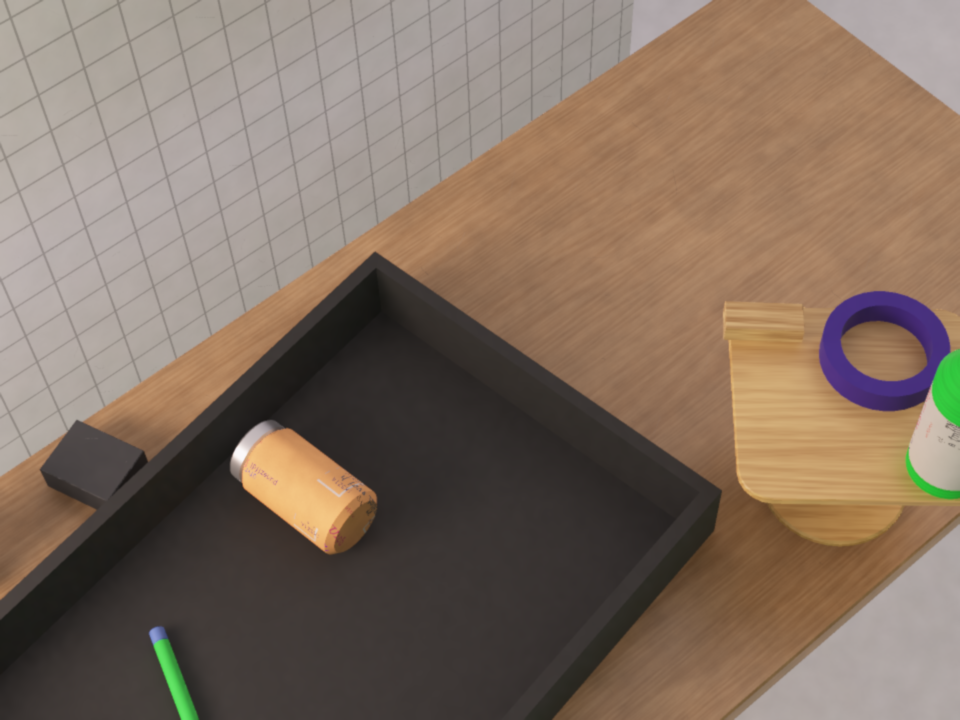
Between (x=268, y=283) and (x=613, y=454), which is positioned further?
(x=268, y=283)

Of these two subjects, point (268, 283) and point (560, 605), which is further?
point (268, 283)

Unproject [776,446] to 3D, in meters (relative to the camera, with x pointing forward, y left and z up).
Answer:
(1.413, -0.244, -0.071)

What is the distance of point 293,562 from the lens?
151.9cm

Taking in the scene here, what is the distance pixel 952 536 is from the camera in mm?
2497

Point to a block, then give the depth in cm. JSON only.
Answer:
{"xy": [763, 321], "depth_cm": 145.8}

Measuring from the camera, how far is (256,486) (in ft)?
4.95

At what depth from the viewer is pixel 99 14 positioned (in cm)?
156.9

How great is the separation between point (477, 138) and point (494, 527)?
74.7cm

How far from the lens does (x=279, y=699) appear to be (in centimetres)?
145.0

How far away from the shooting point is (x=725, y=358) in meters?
1.63

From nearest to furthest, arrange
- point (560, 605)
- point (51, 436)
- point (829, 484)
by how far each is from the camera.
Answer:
point (829, 484), point (560, 605), point (51, 436)

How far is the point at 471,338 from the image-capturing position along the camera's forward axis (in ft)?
5.14

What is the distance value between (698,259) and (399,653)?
50.2 centimetres

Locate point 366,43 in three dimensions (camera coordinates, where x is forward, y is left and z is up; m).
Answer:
(1.865, 0.123, 0.344)

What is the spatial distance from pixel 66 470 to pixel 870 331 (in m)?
0.72

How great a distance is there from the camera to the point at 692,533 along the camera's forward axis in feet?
4.81

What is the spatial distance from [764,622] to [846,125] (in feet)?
1.88
